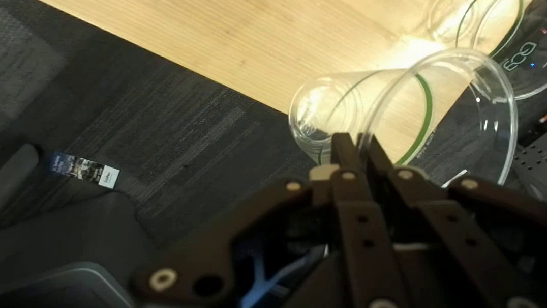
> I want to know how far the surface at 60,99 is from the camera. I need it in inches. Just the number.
49.3
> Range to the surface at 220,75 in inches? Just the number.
14.3
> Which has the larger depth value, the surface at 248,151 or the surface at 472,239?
surface at 248,151
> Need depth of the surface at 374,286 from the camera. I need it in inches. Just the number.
3.0
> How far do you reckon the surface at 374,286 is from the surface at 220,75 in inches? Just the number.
12.3
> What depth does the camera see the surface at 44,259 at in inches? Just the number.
43.6
